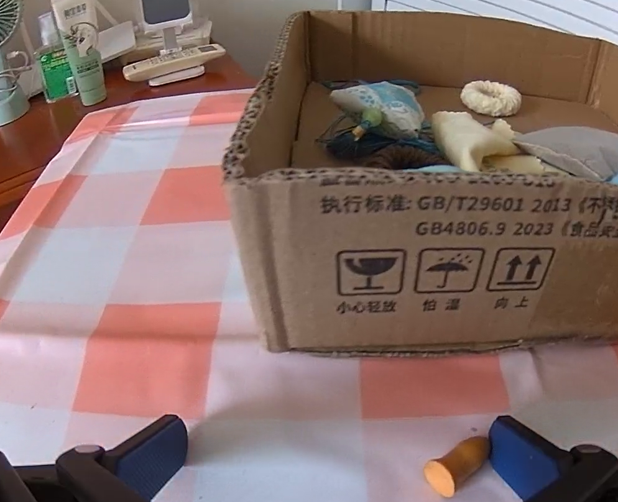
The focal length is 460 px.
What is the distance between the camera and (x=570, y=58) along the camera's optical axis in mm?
312

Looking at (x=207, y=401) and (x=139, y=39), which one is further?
(x=139, y=39)

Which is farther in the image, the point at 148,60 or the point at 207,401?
the point at 148,60

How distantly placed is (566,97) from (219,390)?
354mm

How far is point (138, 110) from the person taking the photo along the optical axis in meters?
0.358

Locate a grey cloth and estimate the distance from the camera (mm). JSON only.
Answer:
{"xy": [580, 145], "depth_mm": 204}

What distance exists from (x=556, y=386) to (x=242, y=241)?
0.417 feet

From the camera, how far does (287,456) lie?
5.59 inches

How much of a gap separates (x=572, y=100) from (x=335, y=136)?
0.790 ft

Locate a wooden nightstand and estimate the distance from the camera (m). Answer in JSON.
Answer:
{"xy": [32, 141], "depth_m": 0.477}

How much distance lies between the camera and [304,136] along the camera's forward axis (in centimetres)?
27.1

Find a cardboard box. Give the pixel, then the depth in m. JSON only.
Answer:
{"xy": [517, 266], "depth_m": 0.136}

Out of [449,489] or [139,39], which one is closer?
[449,489]

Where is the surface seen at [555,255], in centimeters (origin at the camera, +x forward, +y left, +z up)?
(13.2, -7.8, 0.1)

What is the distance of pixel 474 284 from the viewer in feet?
0.466

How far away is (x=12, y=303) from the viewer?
0.642ft

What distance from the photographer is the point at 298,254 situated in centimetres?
13.5

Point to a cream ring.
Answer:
(490, 97)

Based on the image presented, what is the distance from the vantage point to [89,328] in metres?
0.185

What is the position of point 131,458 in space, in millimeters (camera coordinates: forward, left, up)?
(99, 44, -49)

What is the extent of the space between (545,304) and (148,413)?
0.488 ft
